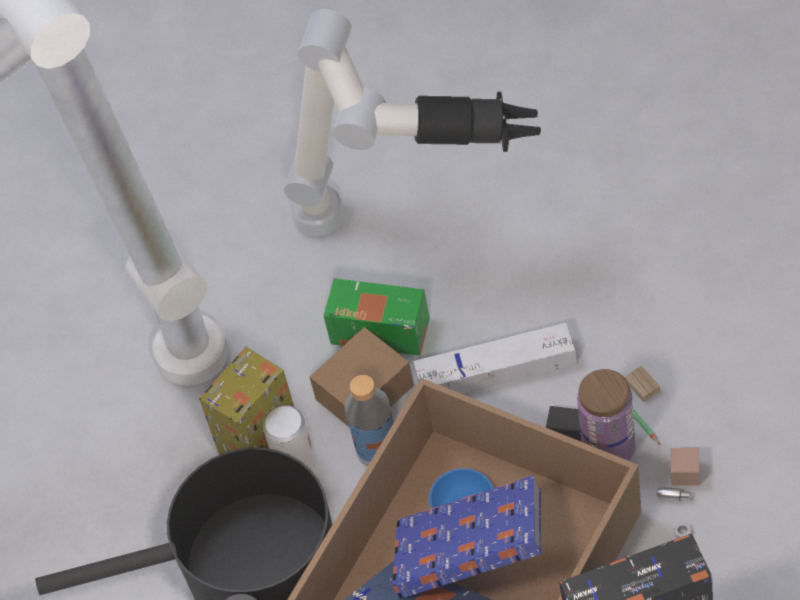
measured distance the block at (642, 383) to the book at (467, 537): 1.2 ft
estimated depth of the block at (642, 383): 10.4 ft
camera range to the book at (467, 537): 9.7 ft
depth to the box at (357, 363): 10.4 ft
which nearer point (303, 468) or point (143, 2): point (303, 468)
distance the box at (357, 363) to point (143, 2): 2.5 ft
